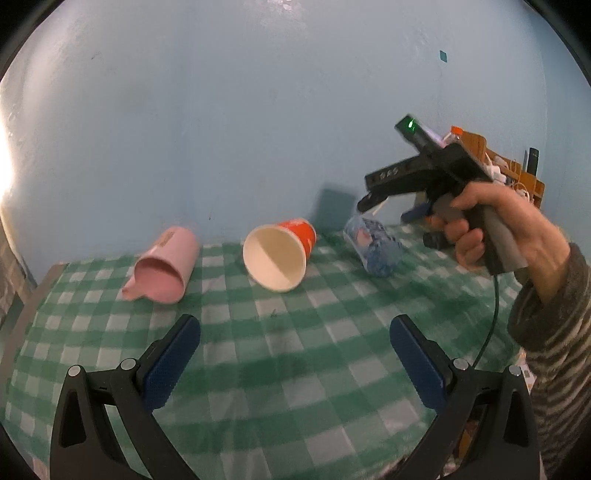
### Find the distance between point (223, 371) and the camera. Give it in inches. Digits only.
7.5

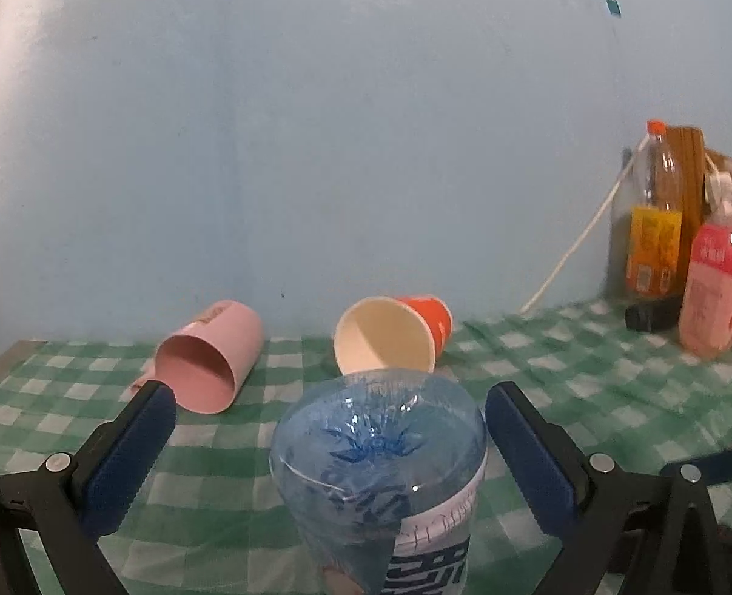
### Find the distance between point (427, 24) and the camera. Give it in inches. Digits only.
13.5

